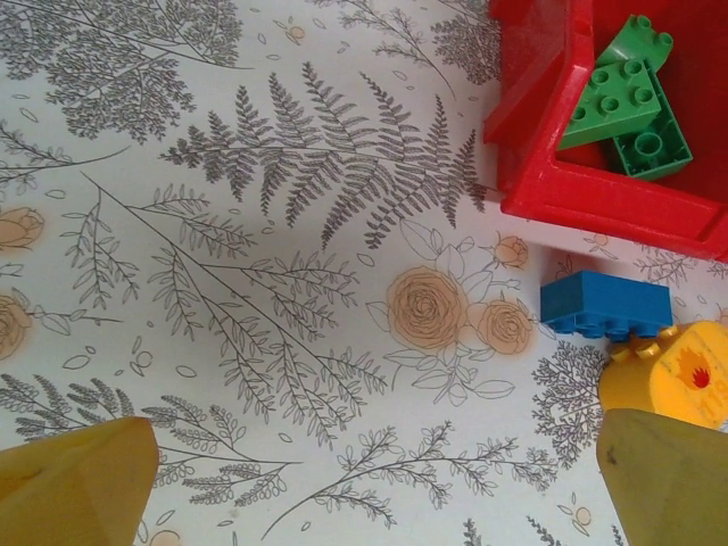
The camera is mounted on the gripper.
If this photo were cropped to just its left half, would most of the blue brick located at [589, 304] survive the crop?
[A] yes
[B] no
[B]
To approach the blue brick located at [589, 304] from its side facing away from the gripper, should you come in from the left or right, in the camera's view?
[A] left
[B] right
[B]
